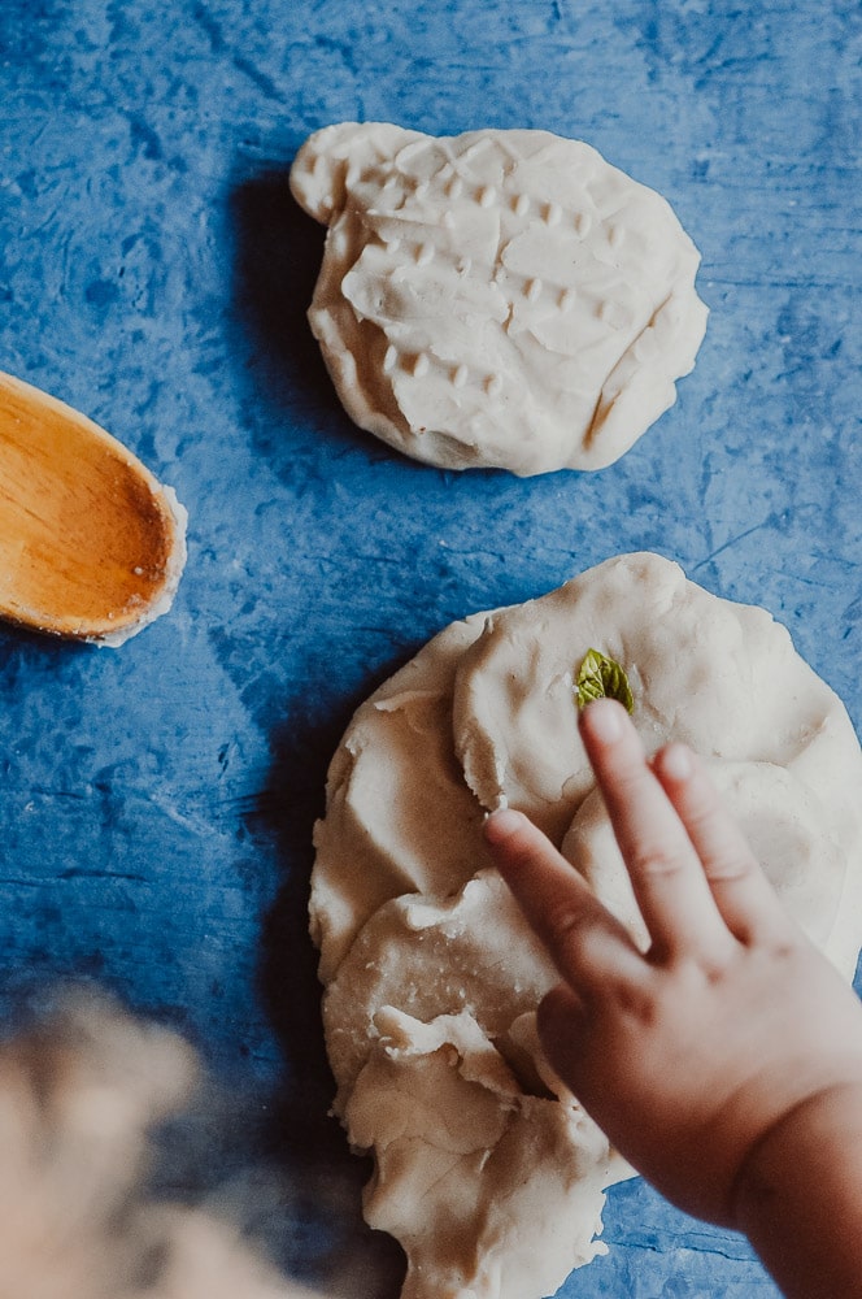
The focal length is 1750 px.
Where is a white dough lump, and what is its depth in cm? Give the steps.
Location: (497, 294)
Edge pixels: (291, 185), (673, 383)
Apparent span = √((673 − 291)² + (383 − 185)²) = 430 px
Real span ≈ 8.2 cm
Distance = focal length × real span ÷ apparent span = 1750 × 8.2 ÷ 430 = 33.4 cm
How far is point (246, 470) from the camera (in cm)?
34.9
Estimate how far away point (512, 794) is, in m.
0.317
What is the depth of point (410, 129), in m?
0.355
